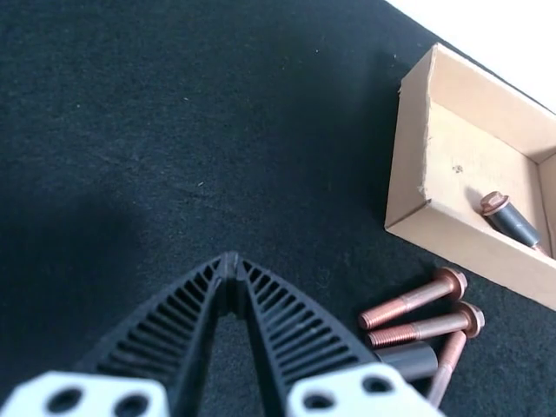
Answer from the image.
Q1. What's the camera depth reading for the cardboard box located at (460, 248)? Roughly is fine. Say it as you would aloud.
A1. twenty-three centimetres

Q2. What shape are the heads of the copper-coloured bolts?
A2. They are hexagonal with a round flange at the base.

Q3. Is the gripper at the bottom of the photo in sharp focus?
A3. No, it's rather blurry.

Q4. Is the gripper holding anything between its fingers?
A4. No, the gripper's fingers are closed together with nothing between them.

